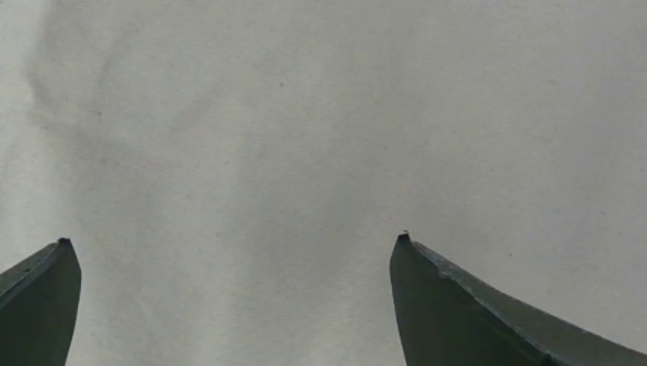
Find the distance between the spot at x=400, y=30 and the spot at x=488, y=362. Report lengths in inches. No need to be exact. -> 6 inches
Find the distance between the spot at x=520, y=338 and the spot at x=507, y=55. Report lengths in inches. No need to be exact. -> 6 inches
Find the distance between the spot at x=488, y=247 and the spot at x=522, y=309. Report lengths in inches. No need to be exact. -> 5 inches
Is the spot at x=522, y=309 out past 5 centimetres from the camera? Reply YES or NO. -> YES
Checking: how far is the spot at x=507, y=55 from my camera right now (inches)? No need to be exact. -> 9 inches
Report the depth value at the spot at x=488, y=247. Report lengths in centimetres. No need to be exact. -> 24 centimetres
